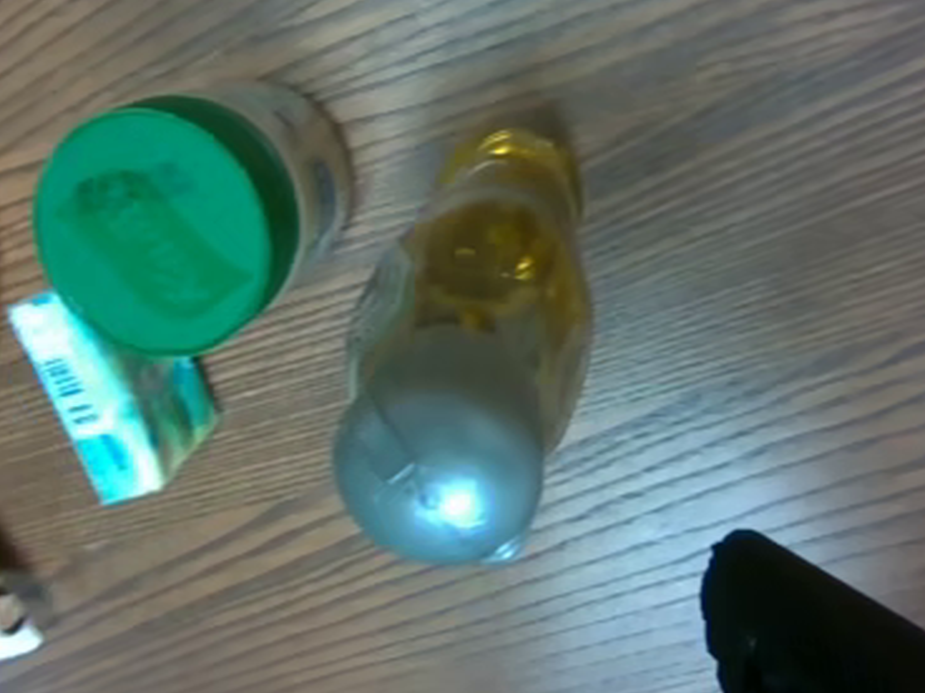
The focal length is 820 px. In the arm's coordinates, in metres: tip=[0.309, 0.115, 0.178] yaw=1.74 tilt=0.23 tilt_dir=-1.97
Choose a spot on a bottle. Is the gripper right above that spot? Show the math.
Bottle: pixel (471, 320)
Where the gripper would land: (396, 470)
Gap right in the picture ≈ 0.008 m
Gap up in the picture ≈ 0.015 m
Picture right, in the arm's axes = (cos(yaw), sin(yaw)) = (cos(1.74), sin(1.74)) = (-0.168, 0.986)
Picture up, in the arm's axes = (-sin(yaw), cos(yaw)) = (-0.986, -0.168)
Move = gap right * picture right + gap up * picture up = 0.008 * (-0.168, 0.986) + 0.015 * (-0.986, -0.168) = (-0.016, 0.005) m
Goal = tip + move = (0.309, 0.115) + (-0.016, 0.005) = (0.293, 0.120) m
Distance to move = sqrt((-0.016)^2 + 0.005^2) = 0.017 m
Lined up (within 0.02 m)? 0.017 < 0.02, so yes
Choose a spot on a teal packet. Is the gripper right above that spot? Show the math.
Teal packet: pixel (131, 400)
Where the gripper would land: (396, 470)
Gap right in the picture ≈ -0.108 m
Gap up in the picture ≈ -0.061 m (measured in the arm's xy plane; from this camera angle, the point appears above the landing spot)
Picture right, in the arm's axes = (cos(yaw), sin(yaw)) = (cos(1.74), sin(1.74)) = (-0.168, 0.986)
Picture up, in the arm's axes = (-sin(yaw), cos(yaw)) = (-0.986, -0.168)
Move = gap right * picture right + gap up * picture up = -0.108 * (-0.168, 0.986) + (-0.061) * (-0.986, -0.168) = (0.078, -0.096) m
Goal = tip + move = (0.309, 0.115) + (0.078, -0.096) = (0.387, 0.019) m
Distance to move = sqrt(0.078^2 + (-0.096)^2) = 0.124 m
Lined up (within 0.02 m)? 0.124 >= 0.02, so no
